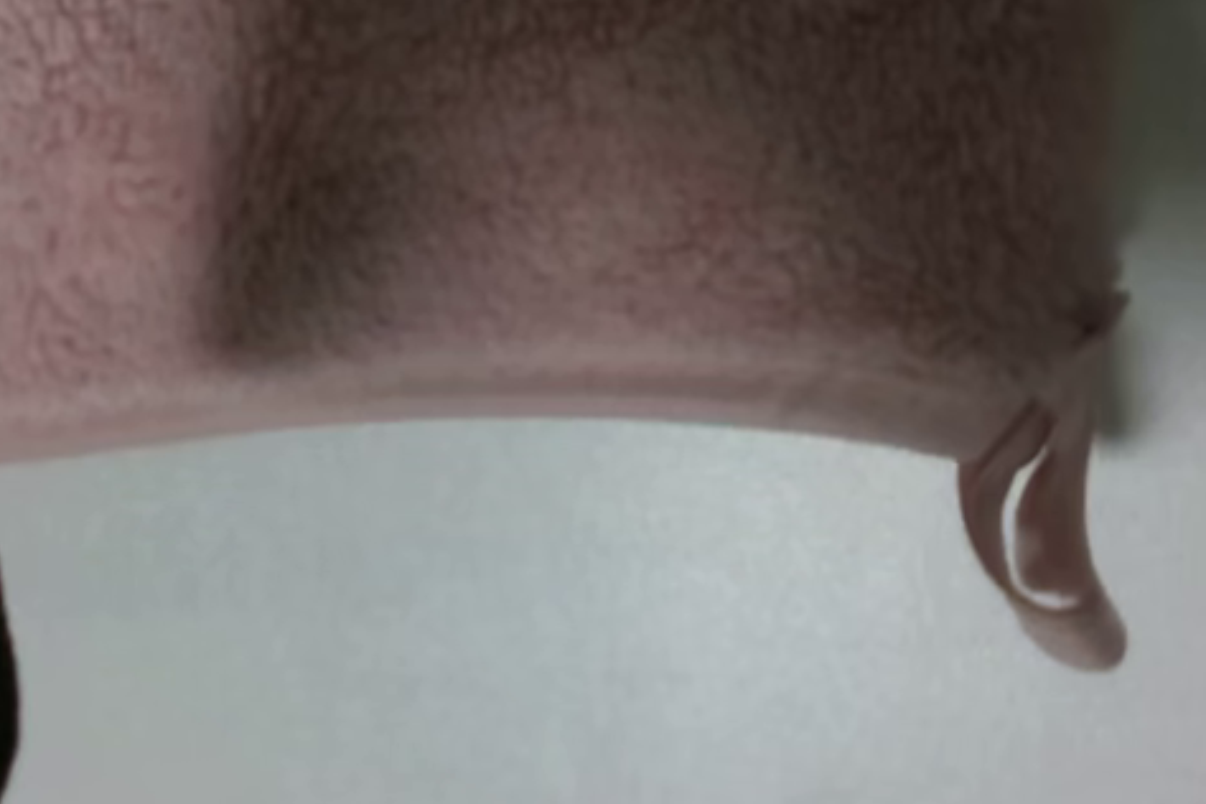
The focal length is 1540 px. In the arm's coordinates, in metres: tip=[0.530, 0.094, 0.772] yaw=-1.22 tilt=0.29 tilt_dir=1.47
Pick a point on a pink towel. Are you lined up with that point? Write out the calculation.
Pink towel: at (298, 16)
Where the gripper would land: (678, 485)
Offset right in the picture ≈ -0.034 m
Offset up in the picture ≈ 0.044 m
Picture right, in the arm's axes = (cos(yaw), sin(yaw)) = (cos(-1.22), sin(-1.22)) = (0.344, -0.939)
Picture up, in the arm's axes = (-sin(yaw), cos(yaw)) = (0.939, 0.344)
Move = offset right · picture right + offset up · picture up = -0.034 · (0.344, -0.939) + 0.044 · (0.939, 0.344) = (0.030, 0.047) m
Target = tip + move = (0.530, 0.094) + (0.030, 0.047) = (0.560, 0.141) m
Distance to move = √(0.030² + 0.047²) = 0.056 m
Lined up (within 0.02 m)? 0.056 ≥ 0.02, so no
